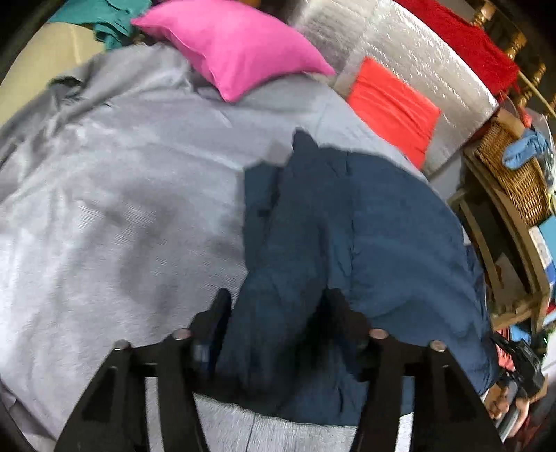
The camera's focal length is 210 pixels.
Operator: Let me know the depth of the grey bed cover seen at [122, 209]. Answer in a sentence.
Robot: Seen from the camera, the grey bed cover seen at [122, 209] lies at a depth of 14.1cm.
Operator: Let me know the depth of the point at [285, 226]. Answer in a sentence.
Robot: Seen from the camera, the point at [285, 226] lies at a depth of 12.4cm.
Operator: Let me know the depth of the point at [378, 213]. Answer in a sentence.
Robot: Seen from the camera, the point at [378, 213] lies at a depth of 17.6cm.
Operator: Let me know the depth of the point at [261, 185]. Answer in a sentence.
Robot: Seen from the camera, the point at [261, 185] lies at a depth of 17.9cm.
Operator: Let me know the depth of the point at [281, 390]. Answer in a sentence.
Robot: Seen from the camera, the point at [281, 390] lies at a depth of 7.8cm.
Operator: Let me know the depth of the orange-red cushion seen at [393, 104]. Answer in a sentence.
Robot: Seen from the camera, the orange-red cushion seen at [393, 104] lies at a depth of 56.4cm.
